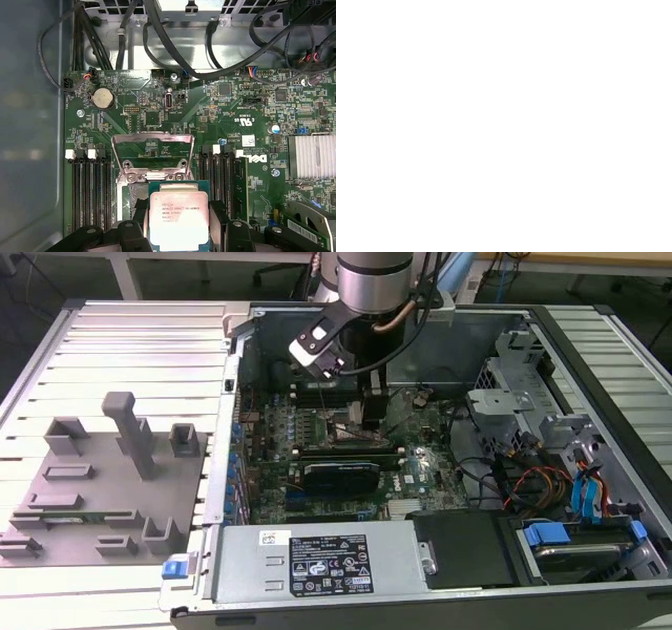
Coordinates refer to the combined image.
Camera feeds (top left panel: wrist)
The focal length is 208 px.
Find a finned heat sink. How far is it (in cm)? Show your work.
Pixel: (312, 156)
Edges: (312, 135), (313, 177)
Span in pixels = √((313 − 312)² + (177 − 135)²) = 42 px
True span ≈ 4.2 cm
Depth = focal length × true span ÷ span in pixels = 208 × 4.2 ÷ 42 = 20.8 cm
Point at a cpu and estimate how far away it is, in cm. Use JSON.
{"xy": [179, 215], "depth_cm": 14.5}
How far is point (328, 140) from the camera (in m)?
0.207
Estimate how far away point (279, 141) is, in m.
0.212
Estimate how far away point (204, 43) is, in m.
0.232
